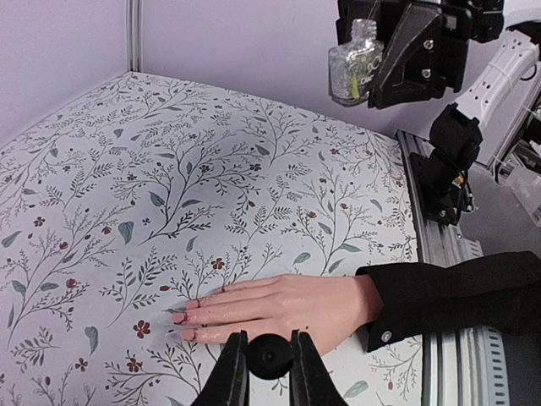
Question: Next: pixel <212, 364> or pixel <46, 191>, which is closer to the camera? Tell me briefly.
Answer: Looks like pixel <212, 364>.

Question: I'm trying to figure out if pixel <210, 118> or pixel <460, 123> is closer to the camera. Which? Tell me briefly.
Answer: Pixel <460, 123>, I think.

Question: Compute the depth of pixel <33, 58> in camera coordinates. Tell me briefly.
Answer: Depth: 38 centimeters.

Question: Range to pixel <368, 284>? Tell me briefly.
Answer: Roughly 26 centimeters from the viewpoint.

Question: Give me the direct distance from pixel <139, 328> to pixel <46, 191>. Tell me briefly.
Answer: Roughly 25 centimeters.

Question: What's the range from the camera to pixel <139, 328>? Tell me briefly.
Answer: It's about 23 centimeters away.

